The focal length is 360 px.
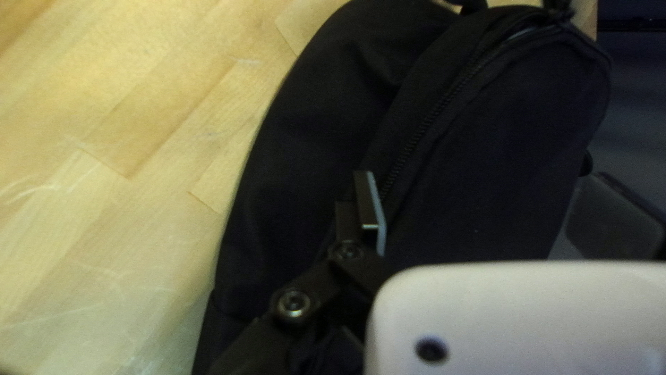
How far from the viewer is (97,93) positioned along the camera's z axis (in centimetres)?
16.6

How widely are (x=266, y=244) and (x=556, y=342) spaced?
173 mm

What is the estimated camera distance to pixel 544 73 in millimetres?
192

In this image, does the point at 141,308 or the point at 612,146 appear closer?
the point at 141,308

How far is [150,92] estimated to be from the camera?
181mm

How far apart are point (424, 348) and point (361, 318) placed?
46mm

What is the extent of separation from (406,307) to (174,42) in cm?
16.8

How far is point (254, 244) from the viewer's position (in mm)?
220

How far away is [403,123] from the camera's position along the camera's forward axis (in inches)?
7.09

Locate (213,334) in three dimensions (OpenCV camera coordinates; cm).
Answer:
(-6.9, 9.5, 22.6)

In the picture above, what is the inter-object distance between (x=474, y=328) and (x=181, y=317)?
20.9 cm

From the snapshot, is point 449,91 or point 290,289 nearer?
point 290,289

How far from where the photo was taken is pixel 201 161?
210mm

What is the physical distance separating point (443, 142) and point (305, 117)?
8.4cm

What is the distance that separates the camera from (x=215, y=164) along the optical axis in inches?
8.52

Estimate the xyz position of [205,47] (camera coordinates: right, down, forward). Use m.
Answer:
(-0.063, -0.071, 0.192)

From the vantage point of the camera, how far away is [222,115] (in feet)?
0.689

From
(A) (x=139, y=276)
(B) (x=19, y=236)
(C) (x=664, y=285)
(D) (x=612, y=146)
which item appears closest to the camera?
(C) (x=664, y=285)

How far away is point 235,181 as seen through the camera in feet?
0.750

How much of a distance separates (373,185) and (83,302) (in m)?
0.163

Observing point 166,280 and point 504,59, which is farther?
point 166,280

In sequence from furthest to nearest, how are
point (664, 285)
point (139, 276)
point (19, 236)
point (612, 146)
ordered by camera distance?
1. point (612, 146)
2. point (139, 276)
3. point (19, 236)
4. point (664, 285)

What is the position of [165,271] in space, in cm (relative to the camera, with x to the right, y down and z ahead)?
(-9.5, 5.3, 21.6)
